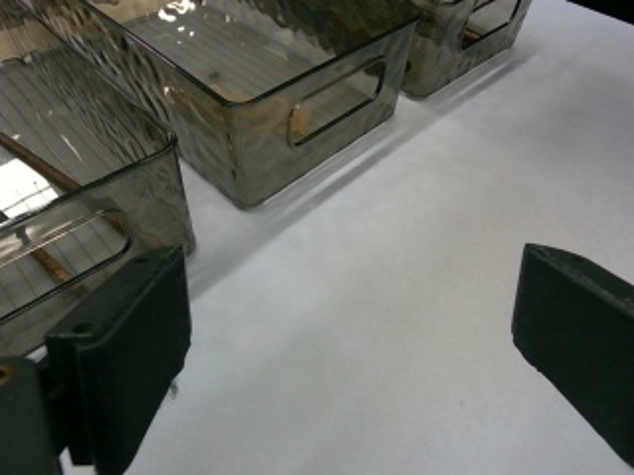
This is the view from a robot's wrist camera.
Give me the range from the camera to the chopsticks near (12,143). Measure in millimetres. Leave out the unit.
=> 279
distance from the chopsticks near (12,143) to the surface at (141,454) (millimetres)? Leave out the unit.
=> 221
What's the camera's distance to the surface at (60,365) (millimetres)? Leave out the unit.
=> 62
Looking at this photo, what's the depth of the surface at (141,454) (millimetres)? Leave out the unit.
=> 178
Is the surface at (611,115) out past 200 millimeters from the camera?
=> Yes
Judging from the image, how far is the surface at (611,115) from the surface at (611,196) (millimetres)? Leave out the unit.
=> 102
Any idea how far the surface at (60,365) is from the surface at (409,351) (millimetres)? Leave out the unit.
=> 174
